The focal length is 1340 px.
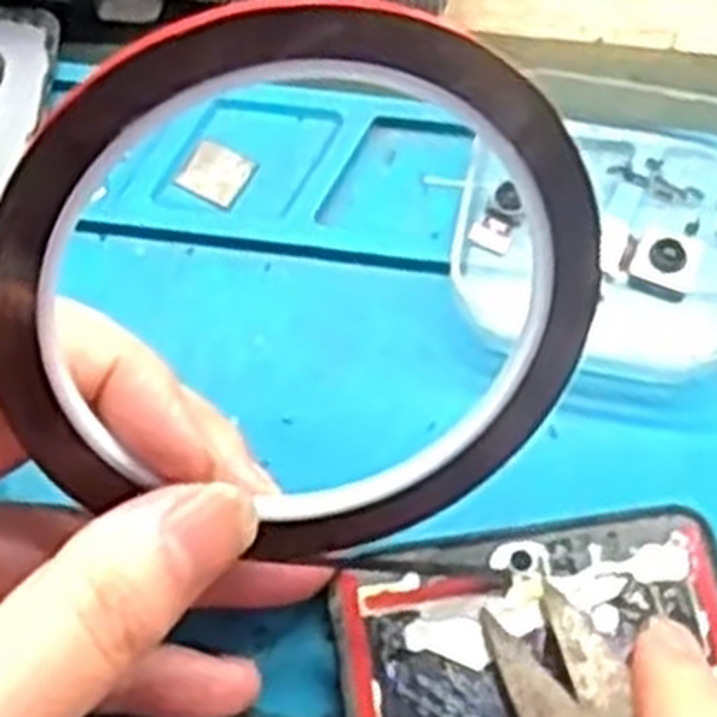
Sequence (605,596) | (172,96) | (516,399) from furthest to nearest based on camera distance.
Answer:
(605,596) → (516,399) → (172,96)

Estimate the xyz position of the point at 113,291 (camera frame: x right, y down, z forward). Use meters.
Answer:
(-0.053, -0.015, 0.290)

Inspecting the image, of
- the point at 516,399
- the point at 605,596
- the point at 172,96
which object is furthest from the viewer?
the point at 605,596

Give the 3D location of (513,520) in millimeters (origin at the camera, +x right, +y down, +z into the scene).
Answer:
(30, 31, 267)

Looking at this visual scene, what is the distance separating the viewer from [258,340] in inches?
11.29

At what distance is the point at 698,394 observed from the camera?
0.919 feet

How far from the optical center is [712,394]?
28.0 centimetres

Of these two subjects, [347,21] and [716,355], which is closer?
[347,21]

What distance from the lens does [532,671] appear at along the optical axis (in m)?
0.250

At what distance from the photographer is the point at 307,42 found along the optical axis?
0.194m

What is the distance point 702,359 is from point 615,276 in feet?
0.082

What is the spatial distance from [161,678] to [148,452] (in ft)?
0.164

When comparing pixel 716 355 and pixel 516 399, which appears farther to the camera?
pixel 716 355

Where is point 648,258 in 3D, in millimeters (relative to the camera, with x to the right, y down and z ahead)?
(61, -21, 282)

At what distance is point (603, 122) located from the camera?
0.992ft

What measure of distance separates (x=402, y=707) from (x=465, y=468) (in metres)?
0.049

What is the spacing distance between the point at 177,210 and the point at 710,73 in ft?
0.428

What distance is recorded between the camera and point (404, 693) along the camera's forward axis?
0.253 m

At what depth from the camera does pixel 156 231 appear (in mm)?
293

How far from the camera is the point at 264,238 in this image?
0.964ft

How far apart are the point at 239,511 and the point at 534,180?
2.87 inches

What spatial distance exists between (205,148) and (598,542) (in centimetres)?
12.2
